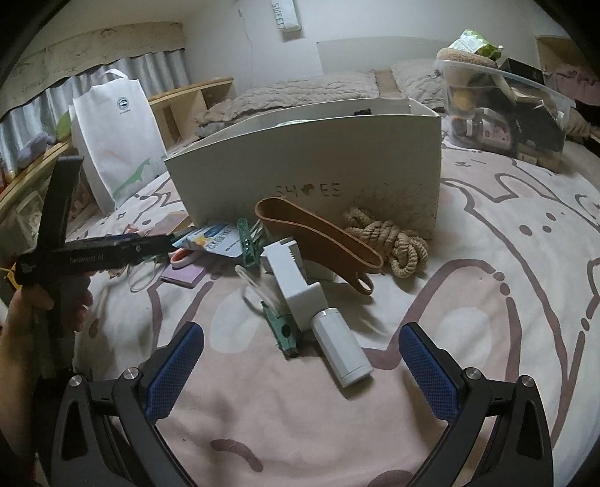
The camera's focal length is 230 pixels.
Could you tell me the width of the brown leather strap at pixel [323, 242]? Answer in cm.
3.1 cm or so.
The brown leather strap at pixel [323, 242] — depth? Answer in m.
0.148 m, roughly.
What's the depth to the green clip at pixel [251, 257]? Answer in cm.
The camera is 20.2 cm from the green clip at pixel [251, 257].
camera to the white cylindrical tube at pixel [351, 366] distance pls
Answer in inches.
Its depth is about 4.3 in.
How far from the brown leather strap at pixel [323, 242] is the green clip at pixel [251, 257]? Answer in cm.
Straight line: 8.0 cm.
